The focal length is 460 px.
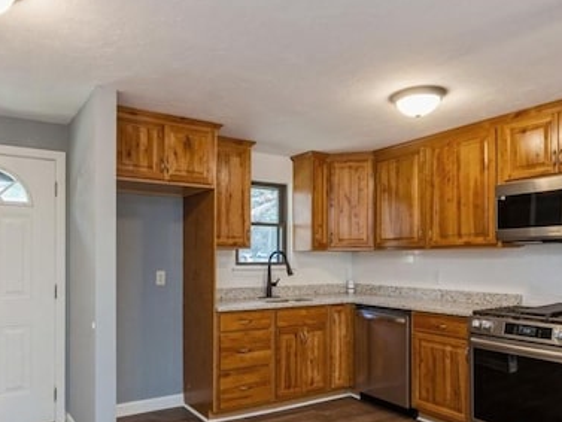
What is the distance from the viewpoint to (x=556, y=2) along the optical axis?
2.09 m

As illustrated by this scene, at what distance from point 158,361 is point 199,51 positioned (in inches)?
106

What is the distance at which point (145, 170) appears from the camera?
10.6 ft

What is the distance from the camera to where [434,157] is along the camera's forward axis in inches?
162

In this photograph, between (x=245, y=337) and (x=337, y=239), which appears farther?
(x=337, y=239)

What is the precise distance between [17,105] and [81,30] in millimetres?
1292

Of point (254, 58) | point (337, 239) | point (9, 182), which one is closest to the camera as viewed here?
point (254, 58)

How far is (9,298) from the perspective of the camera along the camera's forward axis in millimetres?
3236

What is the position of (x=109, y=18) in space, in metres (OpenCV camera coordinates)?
(-0.77, -0.86, 2.08)

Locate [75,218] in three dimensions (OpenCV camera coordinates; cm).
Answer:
(-153, 6, 329)

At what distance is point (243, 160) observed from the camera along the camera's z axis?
13.6ft

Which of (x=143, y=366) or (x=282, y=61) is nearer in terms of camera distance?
(x=282, y=61)

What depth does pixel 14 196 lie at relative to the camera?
131 inches

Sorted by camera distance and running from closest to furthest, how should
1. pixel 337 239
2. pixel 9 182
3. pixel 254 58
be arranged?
pixel 254 58
pixel 9 182
pixel 337 239

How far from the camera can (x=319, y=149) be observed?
182 inches

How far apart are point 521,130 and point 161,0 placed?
2.71m

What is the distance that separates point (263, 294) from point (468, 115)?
235 cm

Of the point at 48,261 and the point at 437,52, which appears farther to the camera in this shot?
the point at 48,261

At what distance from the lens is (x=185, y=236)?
4.09m

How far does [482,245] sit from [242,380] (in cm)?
219

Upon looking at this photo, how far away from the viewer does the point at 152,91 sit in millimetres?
2945

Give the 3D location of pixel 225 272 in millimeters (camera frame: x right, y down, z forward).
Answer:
(-532, 587, 4295)

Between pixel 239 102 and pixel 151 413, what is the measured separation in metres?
2.65
